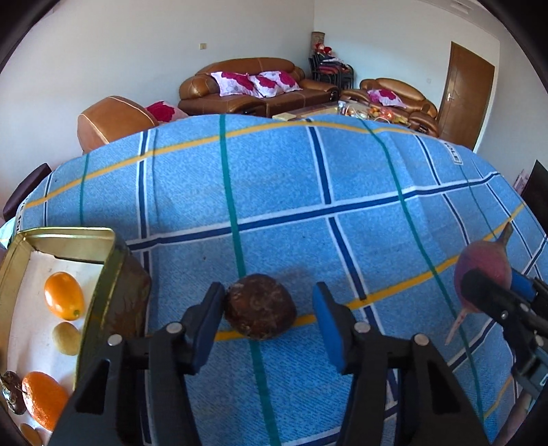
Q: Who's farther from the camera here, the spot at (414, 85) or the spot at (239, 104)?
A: spot at (414, 85)
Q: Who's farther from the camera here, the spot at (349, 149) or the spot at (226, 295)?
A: spot at (349, 149)
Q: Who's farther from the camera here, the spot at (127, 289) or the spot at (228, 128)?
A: spot at (228, 128)
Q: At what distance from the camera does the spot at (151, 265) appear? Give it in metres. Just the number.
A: 0.144
